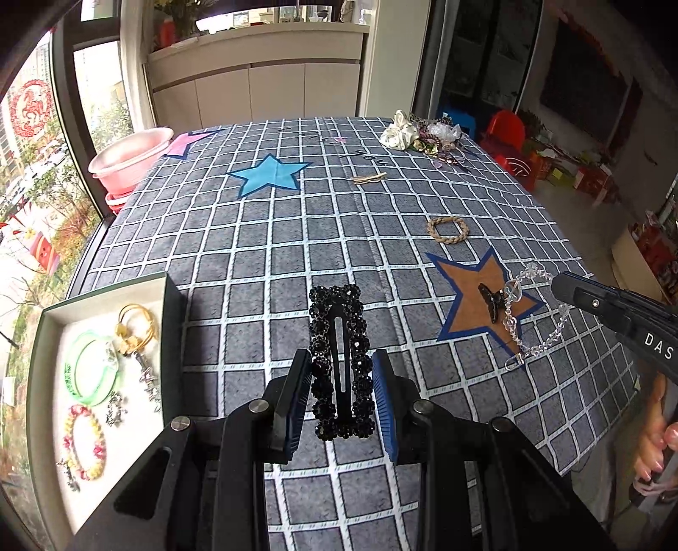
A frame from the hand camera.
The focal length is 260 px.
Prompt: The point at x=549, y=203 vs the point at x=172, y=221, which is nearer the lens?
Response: The point at x=172, y=221, it seems.

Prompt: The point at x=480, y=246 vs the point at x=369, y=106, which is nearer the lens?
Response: The point at x=480, y=246, it seems.

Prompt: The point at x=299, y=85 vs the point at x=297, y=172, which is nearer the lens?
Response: The point at x=297, y=172, it seems.

